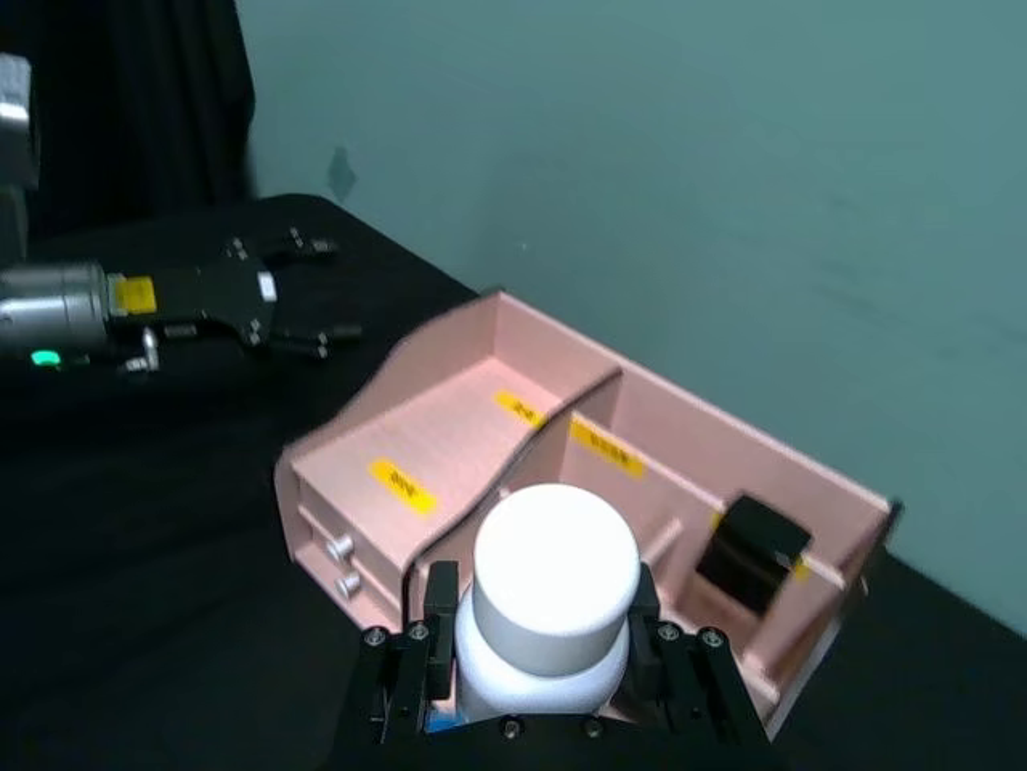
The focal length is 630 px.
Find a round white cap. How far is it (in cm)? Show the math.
Position in the image: (554, 550)
Opposite edges: (556, 484), (556, 675)
Apparent size = 675 − 484 = 191 px
True size ≈ 3.9 cm
Depth = focal length × true size / apparent size = 630 × 3.9 / 191 = 12.9 cm
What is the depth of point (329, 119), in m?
0.815
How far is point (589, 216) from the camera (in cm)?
57.2
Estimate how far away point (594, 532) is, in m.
0.132
